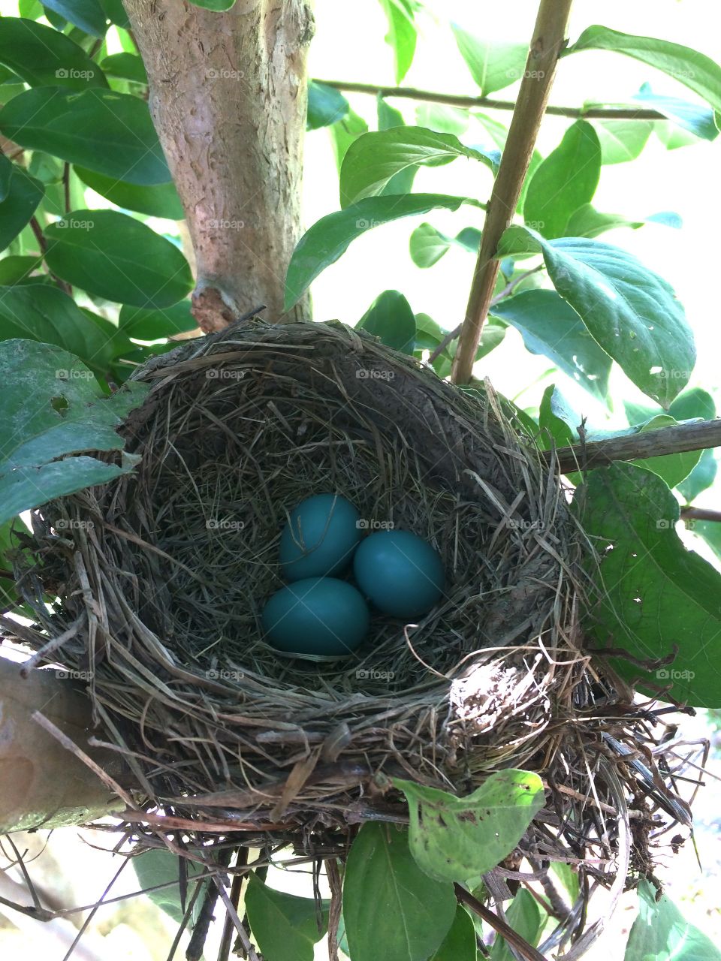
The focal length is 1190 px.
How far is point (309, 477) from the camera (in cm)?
39.4
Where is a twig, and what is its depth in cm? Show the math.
Position in the image: (494, 103)
Edge pixels: (315, 81), (667, 118)
Size in the image = sqrt((667 - 315)^2 + (118 - 81)^2) = 354 px
Actual size ≈ 10.5 cm
Depth = focal length * actual size / size in the image = 1190 * 10.5 / 354 = 35.3 cm
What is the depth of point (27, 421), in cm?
26.9
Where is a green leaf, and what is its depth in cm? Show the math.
Position in the image: (351, 228)
Edge pixels: (288, 270), (470, 197)
Size in the image = sqrt((470 - 288)^2 + (270 - 197)^2) = 196 px
Actual size ≈ 4.8 cm
Depth = focal length * actual size / size in the image = 1190 * 4.8 / 196 = 29.1 cm
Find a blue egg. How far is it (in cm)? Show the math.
Position in the image: (316, 618)
Edge pixels: (261, 619), (369, 616)
Size in the image = sqrt((369 - 261)^2 + (619 - 616)^2) = 108 px
Actual size ≈ 3.2 cm
Depth = focal length * actual size / size in the image = 1190 * 3.2 / 108 = 35.3 cm
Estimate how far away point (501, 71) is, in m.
0.34
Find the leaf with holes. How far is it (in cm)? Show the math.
Position in the image: (617, 308)
Edge pixels: (510, 227), (690, 375)
Size in the image = sqrt((690 - 510)^2 + (375 - 227)^2) = 233 px
Actual size ≈ 5.3 cm
Depth = focal length * actual size / size in the image = 1190 * 5.3 / 233 = 27.1 cm
